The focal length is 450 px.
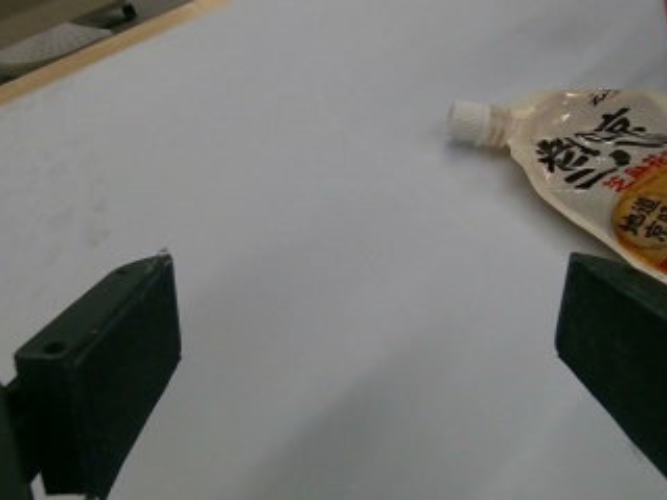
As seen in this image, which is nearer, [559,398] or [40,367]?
[40,367]

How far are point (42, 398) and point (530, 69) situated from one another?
28.1cm

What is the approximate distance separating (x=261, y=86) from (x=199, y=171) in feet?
0.269

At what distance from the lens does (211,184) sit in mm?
232

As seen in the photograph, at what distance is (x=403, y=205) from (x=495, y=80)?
0.110 meters

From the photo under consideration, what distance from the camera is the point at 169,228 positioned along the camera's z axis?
8.48 inches

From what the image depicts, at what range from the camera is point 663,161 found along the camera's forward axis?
0.604 feet

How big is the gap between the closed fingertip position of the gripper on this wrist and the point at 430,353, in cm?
6.2

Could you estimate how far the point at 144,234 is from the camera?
21.5cm

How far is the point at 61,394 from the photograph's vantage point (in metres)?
0.061

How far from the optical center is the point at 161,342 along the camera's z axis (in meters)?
0.088

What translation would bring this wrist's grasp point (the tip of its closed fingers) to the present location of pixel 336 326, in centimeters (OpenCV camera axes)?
(-0.5, 2.1, 5.8)

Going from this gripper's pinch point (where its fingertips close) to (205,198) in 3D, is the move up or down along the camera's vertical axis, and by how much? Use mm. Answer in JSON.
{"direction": "up", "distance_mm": 33}

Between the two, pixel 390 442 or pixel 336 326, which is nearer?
pixel 390 442

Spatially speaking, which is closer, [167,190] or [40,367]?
[40,367]

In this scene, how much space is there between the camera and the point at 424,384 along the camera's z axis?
0.504 ft

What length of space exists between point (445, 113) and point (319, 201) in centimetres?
8.9

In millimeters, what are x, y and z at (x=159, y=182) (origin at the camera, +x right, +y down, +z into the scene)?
(-93, -36, 238)

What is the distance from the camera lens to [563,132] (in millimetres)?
214

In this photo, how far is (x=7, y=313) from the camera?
19.4cm

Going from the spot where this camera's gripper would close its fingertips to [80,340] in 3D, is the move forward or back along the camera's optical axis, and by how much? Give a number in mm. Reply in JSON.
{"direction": "back", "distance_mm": 50}

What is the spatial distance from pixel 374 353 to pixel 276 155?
12.5 centimetres

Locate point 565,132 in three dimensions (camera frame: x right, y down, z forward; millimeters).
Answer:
(109, -55, 215)

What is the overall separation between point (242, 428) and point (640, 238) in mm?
156

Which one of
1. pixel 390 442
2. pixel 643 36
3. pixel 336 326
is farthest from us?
pixel 643 36

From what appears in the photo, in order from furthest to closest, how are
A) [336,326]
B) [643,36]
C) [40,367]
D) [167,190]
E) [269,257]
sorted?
[643,36], [167,190], [269,257], [336,326], [40,367]

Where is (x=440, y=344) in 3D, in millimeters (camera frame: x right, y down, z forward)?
(38, 34, 162)
